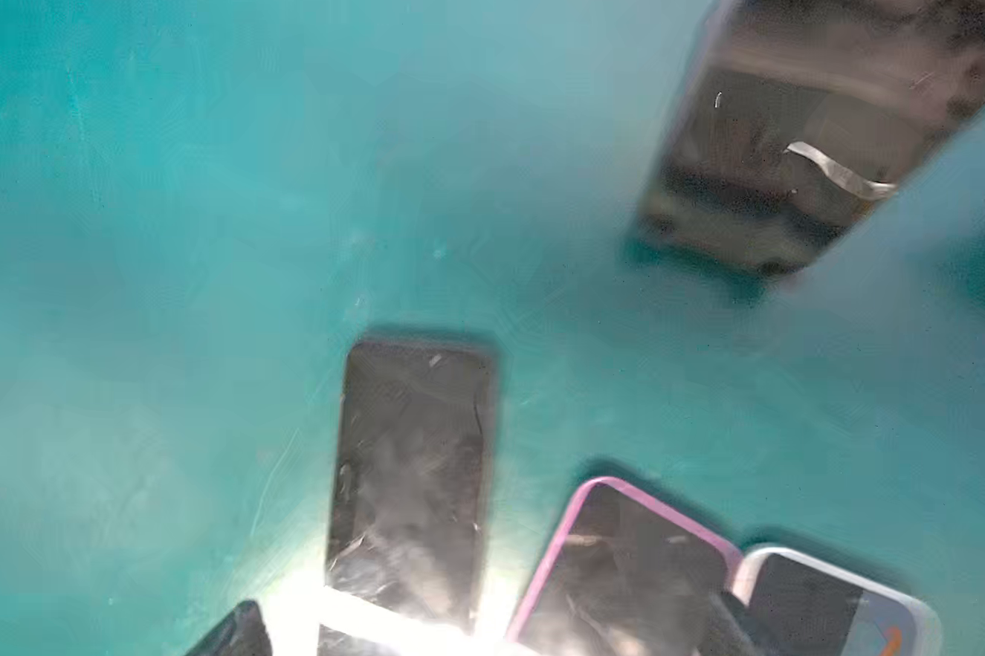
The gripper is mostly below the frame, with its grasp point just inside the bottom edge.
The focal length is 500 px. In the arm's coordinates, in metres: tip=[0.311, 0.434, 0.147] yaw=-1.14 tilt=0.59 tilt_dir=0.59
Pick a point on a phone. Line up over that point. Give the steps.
Phone: at (418, 391)
Spot straight below the gripper: (500, 518)
Gap right in the picture ~ -0.038 m
Gap up in the picture ~ 0.054 m
Picture right, in the arm's axes = (cos(yaw), sin(yaw)) = (cos(-1.14), sin(-1.14)) = (0.418, -0.909)
Picture up, in the arm's axes = (-sin(yaw), cos(yaw)) = (0.909, 0.418)
Move = gap right * picture right + gap up * picture up = -0.038 * (0.418, -0.909) + 0.054 * (0.909, 0.418) = (0.033, 0.057) m
Target = tip + move = (0.311, 0.434) + (0.033, 0.057) = (0.344, 0.491) m
Length of the move = sqrt(0.033**2 + 0.057**2) = 0.066 m
Already lined up (within 0.02 m)? 0.066 >= 0.02, so no
